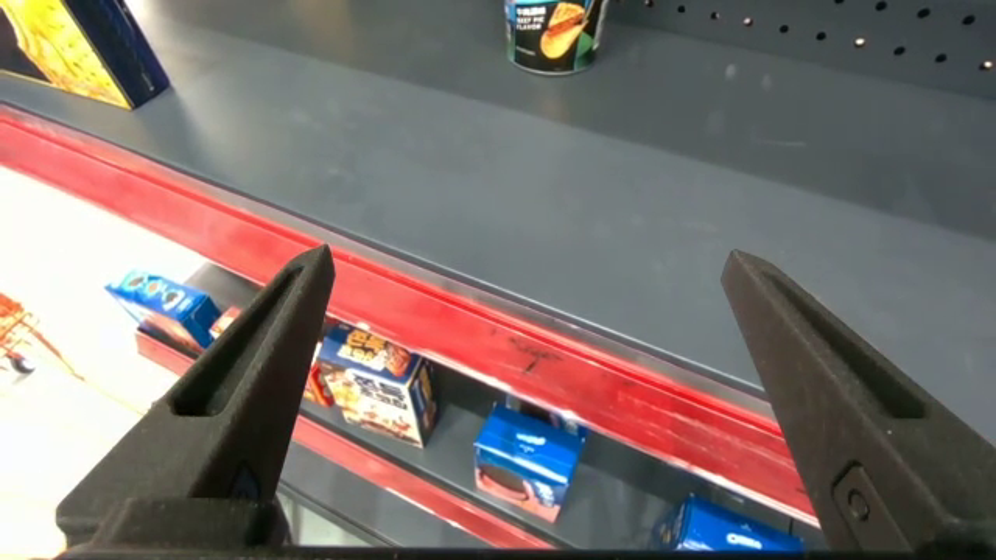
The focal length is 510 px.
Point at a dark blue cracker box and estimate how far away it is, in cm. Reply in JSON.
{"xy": [526, 453], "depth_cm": 45.9}
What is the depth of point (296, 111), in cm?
35.6
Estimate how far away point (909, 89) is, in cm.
38.1
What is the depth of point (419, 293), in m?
0.285
